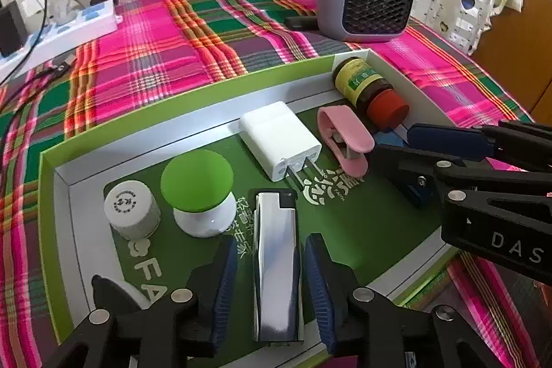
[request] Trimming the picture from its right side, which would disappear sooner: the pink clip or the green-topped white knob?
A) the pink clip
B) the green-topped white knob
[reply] A) the pink clip
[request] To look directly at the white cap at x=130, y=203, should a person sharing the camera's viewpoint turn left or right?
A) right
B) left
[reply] B) left
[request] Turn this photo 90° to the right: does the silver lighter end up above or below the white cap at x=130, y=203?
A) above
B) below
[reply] B) below
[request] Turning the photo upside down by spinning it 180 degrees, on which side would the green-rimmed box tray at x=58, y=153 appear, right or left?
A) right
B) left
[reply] A) right
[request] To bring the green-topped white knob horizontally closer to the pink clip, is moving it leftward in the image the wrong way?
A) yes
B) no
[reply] A) yes
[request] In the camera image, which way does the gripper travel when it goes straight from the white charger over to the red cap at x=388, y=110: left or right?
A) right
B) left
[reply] A) right
